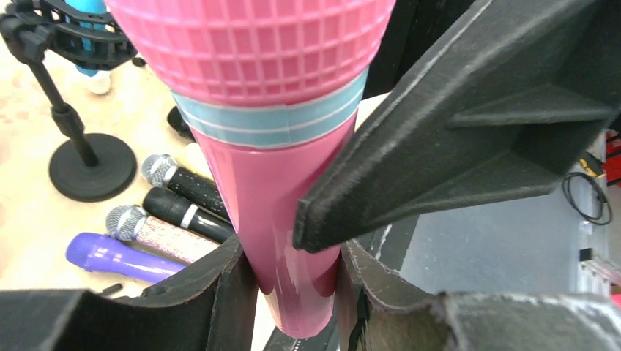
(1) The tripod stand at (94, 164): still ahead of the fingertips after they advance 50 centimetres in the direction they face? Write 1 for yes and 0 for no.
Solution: 0
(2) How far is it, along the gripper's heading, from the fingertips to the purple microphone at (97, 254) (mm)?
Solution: 108 millimetres
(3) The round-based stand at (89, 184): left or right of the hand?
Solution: left
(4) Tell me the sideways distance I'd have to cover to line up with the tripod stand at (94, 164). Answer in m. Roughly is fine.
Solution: 0.31 metres left
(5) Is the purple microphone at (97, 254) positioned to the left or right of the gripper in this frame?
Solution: left
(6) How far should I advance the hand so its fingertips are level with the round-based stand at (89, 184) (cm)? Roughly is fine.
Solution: 21 centimetres
